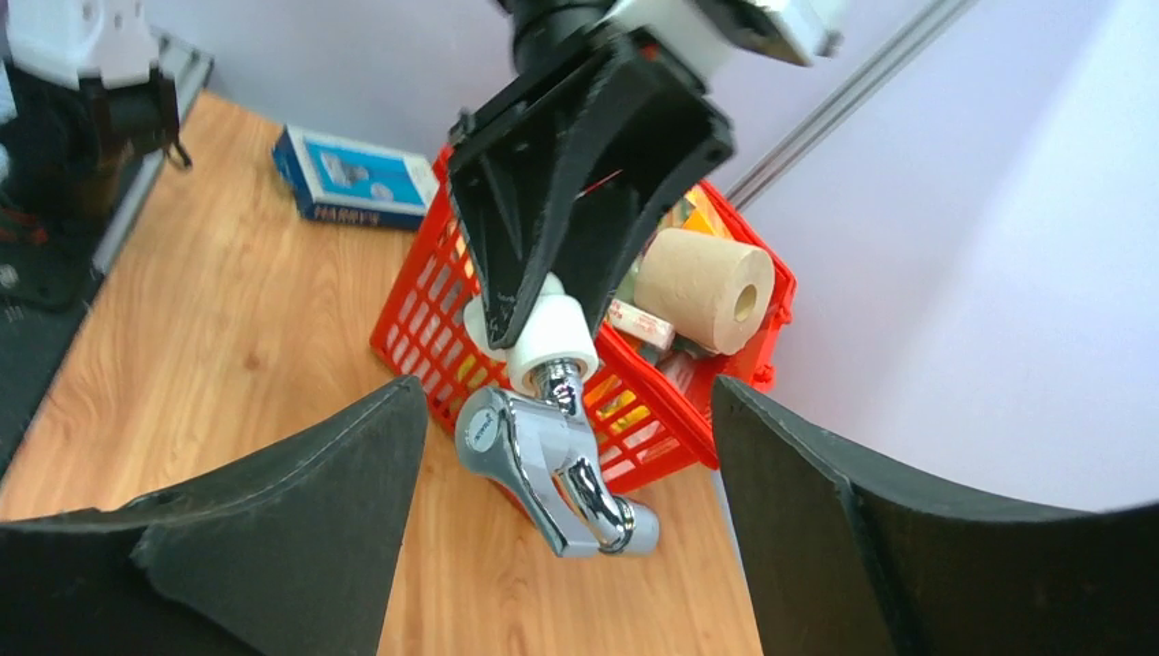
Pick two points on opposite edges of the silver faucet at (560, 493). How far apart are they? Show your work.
True span ~ 6.3 cm
Opposite edges: (508, 391), (592, 554)
Span in pixels = sqrt((592 - 508)**2 + (554 - 391)**2) = 183 px
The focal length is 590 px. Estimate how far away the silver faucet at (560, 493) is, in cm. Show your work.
Depth = focal length * true span / span in pixels = 590 * 6.3 / 183 = 20.3 cm
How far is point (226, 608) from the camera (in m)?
0.065
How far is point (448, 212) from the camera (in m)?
0.450
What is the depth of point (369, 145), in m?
0.782
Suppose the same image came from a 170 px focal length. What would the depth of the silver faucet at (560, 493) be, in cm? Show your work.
Depth = focal length * true span / span in pixels = 170 * 6.3 / 183 = 5.9 cm
